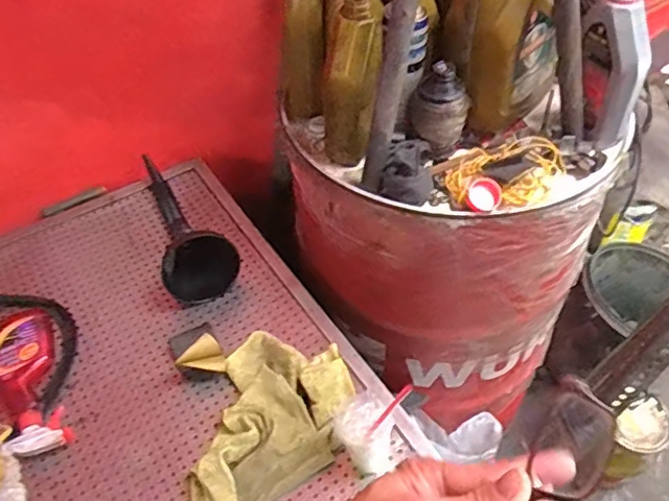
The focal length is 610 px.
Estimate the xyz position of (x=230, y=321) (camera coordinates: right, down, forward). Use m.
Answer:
(-0.171, 0.118, 1.008)

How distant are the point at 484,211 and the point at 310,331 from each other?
0.341m

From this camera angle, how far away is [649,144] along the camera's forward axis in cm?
178.3

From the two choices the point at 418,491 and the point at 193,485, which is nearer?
the point at 418,491

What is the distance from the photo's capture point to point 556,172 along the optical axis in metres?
0.874

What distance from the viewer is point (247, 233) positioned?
3.764ft

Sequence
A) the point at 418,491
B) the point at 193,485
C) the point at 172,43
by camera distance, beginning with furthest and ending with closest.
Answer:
the point at 172,43 > the point at 193,485 > the point at 418,491

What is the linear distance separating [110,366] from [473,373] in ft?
2.113

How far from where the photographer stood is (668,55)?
2.077 metres

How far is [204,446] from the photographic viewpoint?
87.7 cm

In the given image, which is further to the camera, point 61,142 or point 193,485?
point 61,142

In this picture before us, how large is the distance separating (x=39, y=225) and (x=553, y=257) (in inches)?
35.48

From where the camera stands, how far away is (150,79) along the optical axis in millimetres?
1153

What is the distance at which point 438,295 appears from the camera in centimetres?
96.1

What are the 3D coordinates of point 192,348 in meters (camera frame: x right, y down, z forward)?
(-0.211, 0.146, 0.914)

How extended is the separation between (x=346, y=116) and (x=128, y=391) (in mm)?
526

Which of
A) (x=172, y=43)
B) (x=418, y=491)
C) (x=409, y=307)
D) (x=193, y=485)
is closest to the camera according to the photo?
(x=418, y=491)

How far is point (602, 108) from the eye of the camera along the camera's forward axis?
2.875ft

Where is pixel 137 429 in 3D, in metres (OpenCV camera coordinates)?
(-0.286, 0.260, 0.889)

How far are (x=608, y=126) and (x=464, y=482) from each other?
73.1 cm

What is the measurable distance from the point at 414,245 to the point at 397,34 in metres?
0.297

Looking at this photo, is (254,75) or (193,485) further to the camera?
(254,75)

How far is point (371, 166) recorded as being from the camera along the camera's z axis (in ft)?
2.877
